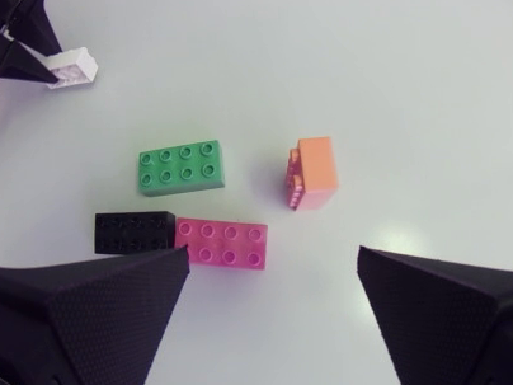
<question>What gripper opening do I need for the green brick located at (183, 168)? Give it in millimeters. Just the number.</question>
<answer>35</answer>
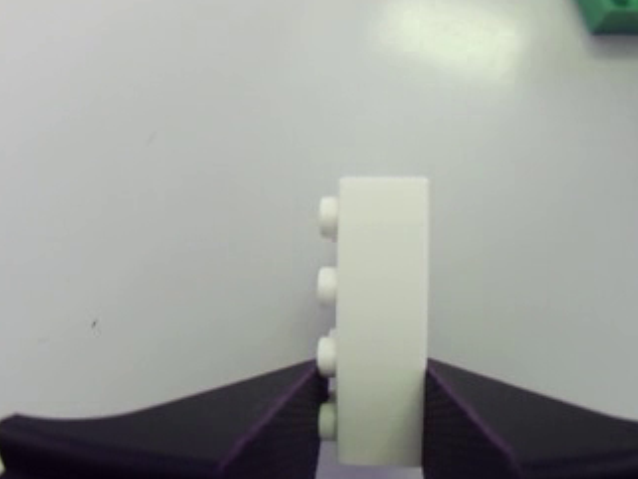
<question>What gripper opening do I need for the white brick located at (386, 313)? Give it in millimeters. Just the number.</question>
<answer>23</answer>
